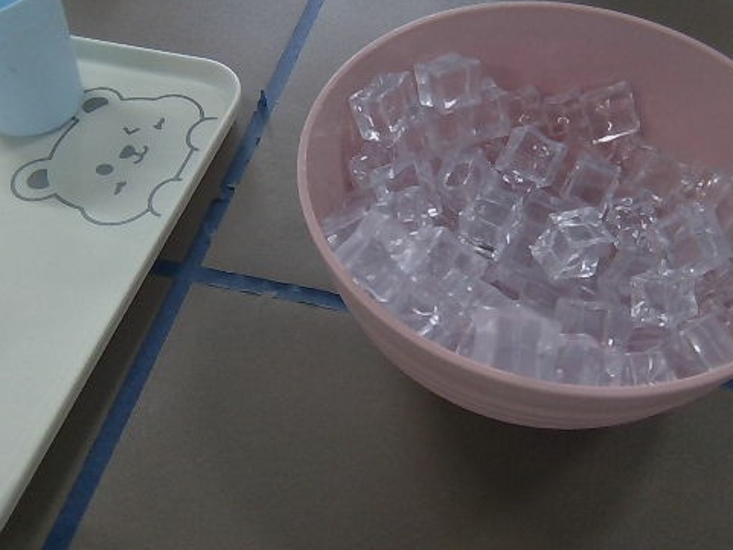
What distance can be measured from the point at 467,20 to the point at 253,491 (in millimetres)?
229

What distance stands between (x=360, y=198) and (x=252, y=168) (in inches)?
4.77

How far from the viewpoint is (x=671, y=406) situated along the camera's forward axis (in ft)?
0.75

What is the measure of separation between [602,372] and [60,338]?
0.796 feet

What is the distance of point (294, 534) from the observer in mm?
281

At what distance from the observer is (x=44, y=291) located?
35.0cm

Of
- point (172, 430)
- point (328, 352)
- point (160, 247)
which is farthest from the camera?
point (160, 247)

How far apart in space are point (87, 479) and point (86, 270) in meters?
0.11

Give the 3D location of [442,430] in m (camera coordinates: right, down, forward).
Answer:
(0.033, 0.067, 0.306)

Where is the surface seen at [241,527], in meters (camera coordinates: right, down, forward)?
(-0.050, 0.101, 0.283)

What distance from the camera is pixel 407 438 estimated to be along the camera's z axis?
0.997ft

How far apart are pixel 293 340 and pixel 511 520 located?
12.6 cm

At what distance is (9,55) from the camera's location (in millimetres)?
366

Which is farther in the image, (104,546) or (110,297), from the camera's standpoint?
(110,297)

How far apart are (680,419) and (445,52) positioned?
0.20 metres

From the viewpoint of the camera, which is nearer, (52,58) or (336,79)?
(336,79)

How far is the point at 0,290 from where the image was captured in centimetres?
35.1

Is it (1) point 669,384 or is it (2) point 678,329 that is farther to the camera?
(2) point 678,329

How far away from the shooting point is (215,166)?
1.314 ft

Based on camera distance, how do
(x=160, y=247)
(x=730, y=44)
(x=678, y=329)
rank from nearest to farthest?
1. (x=678, y=329)
2. (x=160, y=247)
3. (x=730, y=44)

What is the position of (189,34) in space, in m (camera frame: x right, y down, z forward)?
(-0.116, -0.158, 0.472)

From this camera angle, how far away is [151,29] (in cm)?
47.4

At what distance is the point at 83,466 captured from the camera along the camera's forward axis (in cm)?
29.9
